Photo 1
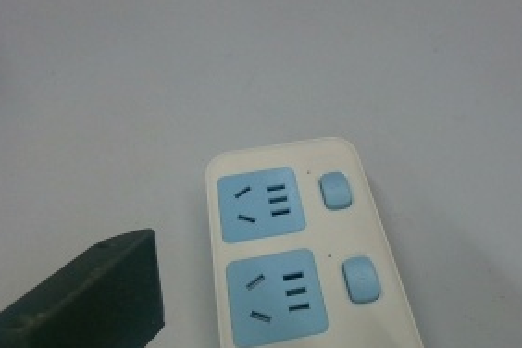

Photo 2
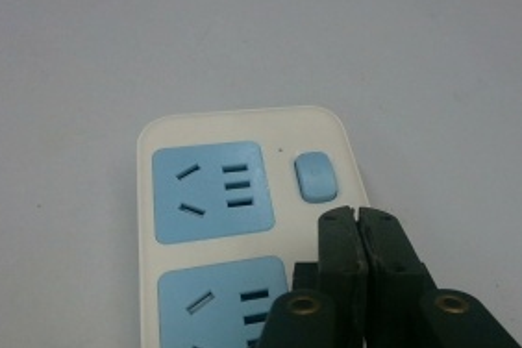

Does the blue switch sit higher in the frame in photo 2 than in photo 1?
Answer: yes
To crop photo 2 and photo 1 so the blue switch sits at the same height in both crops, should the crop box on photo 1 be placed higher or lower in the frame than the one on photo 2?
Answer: lower
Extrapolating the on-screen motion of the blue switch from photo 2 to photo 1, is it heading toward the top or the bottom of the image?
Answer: the bottom
